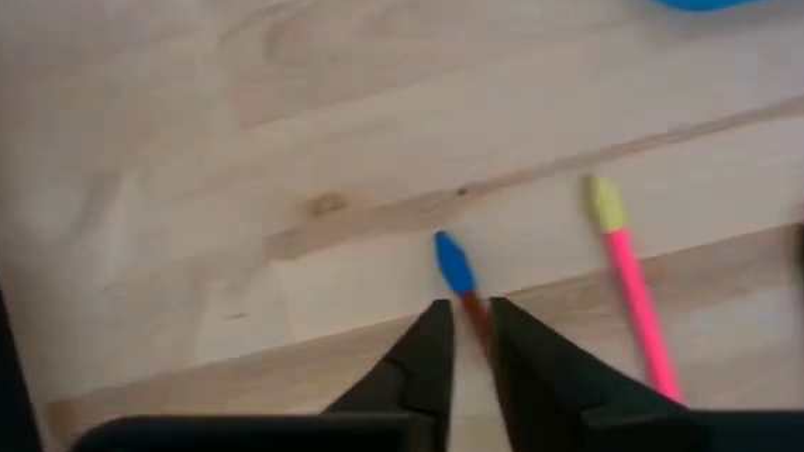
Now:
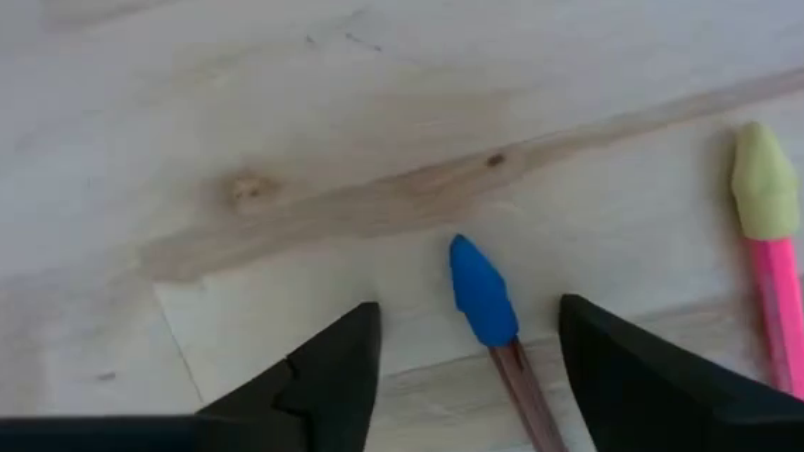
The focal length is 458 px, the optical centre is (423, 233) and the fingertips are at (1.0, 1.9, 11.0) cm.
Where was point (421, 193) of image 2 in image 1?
[422, 209]
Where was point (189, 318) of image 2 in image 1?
[292, 280]
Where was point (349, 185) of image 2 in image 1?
[385, 203]
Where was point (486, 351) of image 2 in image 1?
[457, 297]
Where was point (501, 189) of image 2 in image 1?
[465, 206]
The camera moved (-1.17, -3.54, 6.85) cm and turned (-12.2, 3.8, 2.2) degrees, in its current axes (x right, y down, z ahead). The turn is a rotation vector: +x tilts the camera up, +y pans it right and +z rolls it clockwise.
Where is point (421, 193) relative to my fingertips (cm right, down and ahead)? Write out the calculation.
Same point in image 1: (422, 209)
Lens distortion: small
Without the rotation = (422, 209) rotated by (12.2, -3.8, -2.2) degrees = (388, 109)
Parallax in y = 109 - 193 = -84 px
Pixels from centre = 109 - 233 = -124 px
Depth = (focal length · move down - pixels from centre · move ahead) / parallax = (458 · (-3.54) - (-124) · 6.85) / (-84) = (-1621.32 - (-849.4)) / (-84) = -771.92 / (-84) = 9.2 cm
Right of the camera = (x - centre x) · depth / focal length = (421 - 423) · 9.2 / 458 = 0.0 cm
Down from the camera = (y - centre y) · depth / focal length = (193 - 233) · 9.2 / 458 = -0.8 cm
From the fingertips = (right, down, depth) - fingertips = (0.0, -0.8, 9.2) - (1.0, 1.9, 11.0) = (-1.0, -2.7, -1.8) cm
Is that point where the fingertips would close? no
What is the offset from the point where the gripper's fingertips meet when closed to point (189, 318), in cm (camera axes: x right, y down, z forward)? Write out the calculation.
Same point in image 1: (292, 280)
Lens distortion: small
Without the rotation = (292, 280) rotated by (12.2, -3.8, -2.2) degrees = (258, 188)
Parallax in y = 188 - 318 = -130 px
Pixels from centre = 188 - 233 = -45 px
Depth = (focal length · move down - pixels from centre · move ahead) / parallax = (458 · (-3.54) - (-45) · 6.85) / (-130) = (-1621.32 - (-308.25)) / (-130) = -1313.07 / (-130) = 10.1 cm
Right of the camera = (x - centre x) · depth / focal length = (189 - 423) · 10.1 / 458 = -5.2 cm
Down from the camera = (y - centre y) · depth / focal length = (318 - 233) · 10.1 / 458 = 1.9 cm
From the fingertips = (right, down, depth) - fingertips = (-5.2, 1.9, 10.1) - (1.0, 1.9, 11.0) = (-6.2, 0.0, -0.9) cm
Is that point where the fingertips would close? no
